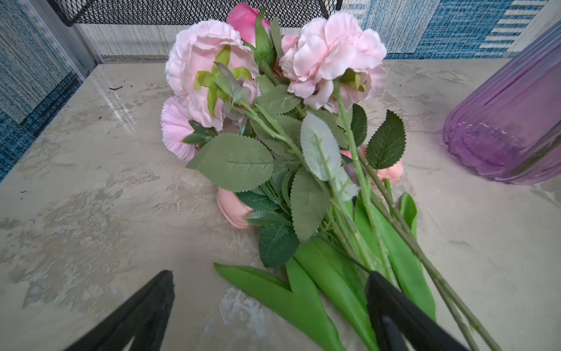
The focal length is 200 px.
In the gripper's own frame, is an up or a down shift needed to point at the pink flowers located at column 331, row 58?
Up.

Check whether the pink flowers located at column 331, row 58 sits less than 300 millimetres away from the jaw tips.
Yes.

